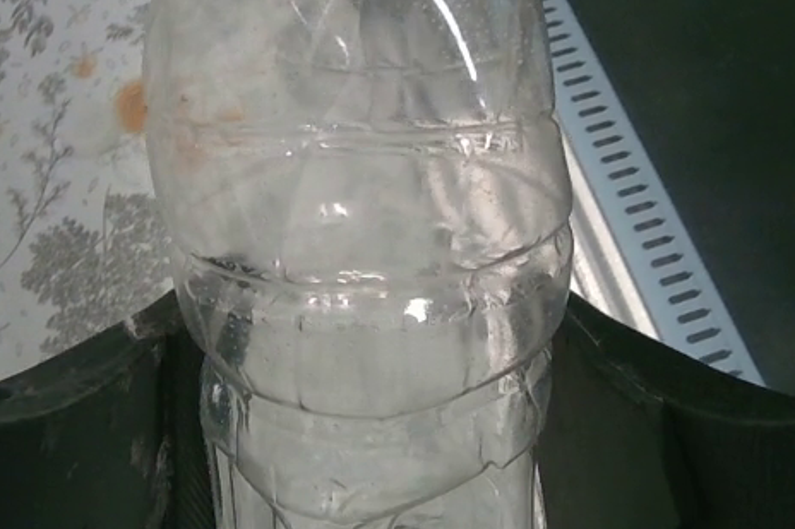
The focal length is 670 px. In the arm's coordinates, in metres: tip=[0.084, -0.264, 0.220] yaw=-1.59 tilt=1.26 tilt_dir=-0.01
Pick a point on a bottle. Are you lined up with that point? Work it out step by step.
Bottle: pixel (355, 144)
Where the gripper would land if it went straight down: (379, 274)
Gap right in the picture: about 0.001 m
Gap up in the picture: about -0.007 m (as if seen from straight overhead; perspective puts the point's pixel above the landing spot)
Picture right, in the arm's axes = (cos(yaw), sin(yaw)) = (cos(-1.59), sin(-1.59)) = (-0.019, -1.000)
Picture up, in the arm's axes = (-sin(yaw), cos(yaw)) = (1.000, -0.019)
Move = gap right * picture right + gap up * picture up = 0.001 * (-0.019, -1.000) + (-0.007) * (1.000, -0.019) = (-0.007, -0.001) m
Target = tip + move = (0.084, -0.264) + (-0.007, -0.001) = (0.077, -0.265) m
Distance to move = sqrt((-0.007)^2 + (-0.001)^2) = 0.007 m
Lined up (within 0.02 m)? 0.007 < 0.02, so yes
